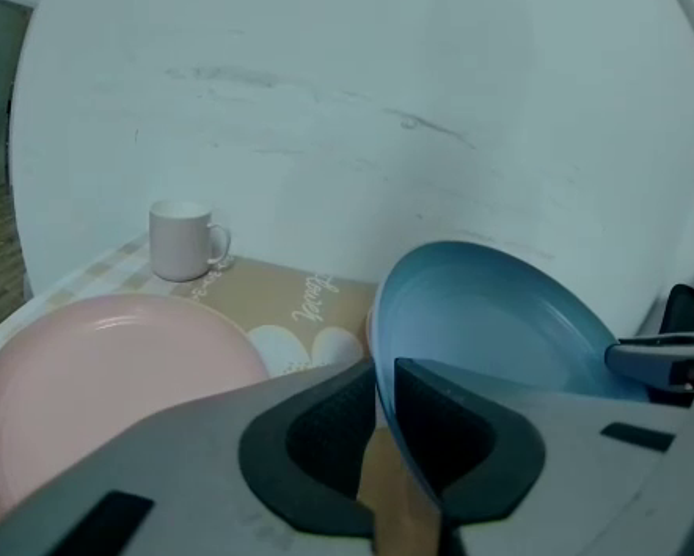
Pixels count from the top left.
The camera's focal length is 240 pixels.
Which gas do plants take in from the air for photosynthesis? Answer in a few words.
Carbon dioxide
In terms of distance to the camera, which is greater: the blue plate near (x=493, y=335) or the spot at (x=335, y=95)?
That's the spot at (x=335, y=95).
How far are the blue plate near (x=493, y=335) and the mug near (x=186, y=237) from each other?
34.9 cm or so.
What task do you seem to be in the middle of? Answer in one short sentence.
I seem to be moving a dish on or above a table.
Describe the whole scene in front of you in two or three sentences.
My gripper's jaws are closed on the rim of a tilted blue plate above a table with a patterned tan and white covering. A pink plate lies on the left, and a light-coloured mug stands behind it. A pale, scuffed wall fills the background.
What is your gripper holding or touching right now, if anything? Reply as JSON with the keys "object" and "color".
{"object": "plate", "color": "blue"}
